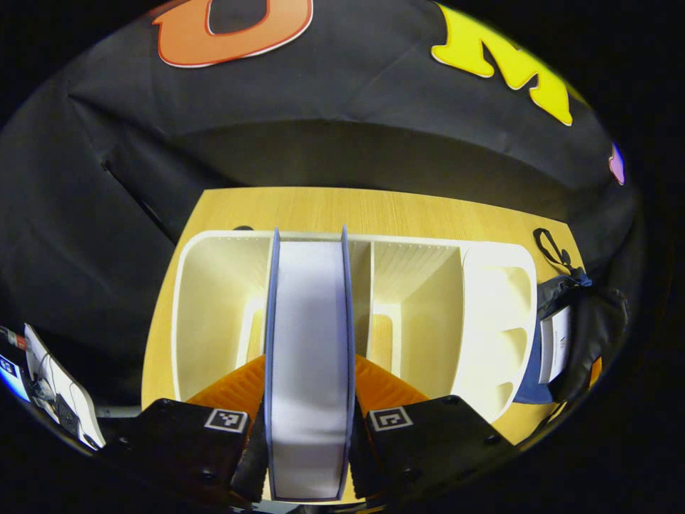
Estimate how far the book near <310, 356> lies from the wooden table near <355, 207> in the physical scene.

0.392 metres

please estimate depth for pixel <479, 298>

0.187 metres

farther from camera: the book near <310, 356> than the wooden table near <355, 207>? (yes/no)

no

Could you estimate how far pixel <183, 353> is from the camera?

0.154 metres

